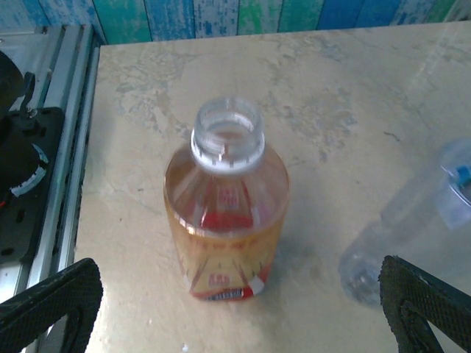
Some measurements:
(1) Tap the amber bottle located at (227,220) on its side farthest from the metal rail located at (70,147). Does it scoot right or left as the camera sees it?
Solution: Left
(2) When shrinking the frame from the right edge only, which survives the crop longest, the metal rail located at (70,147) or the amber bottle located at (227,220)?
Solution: The metal rail
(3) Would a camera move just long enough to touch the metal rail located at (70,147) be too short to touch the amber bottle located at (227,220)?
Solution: No
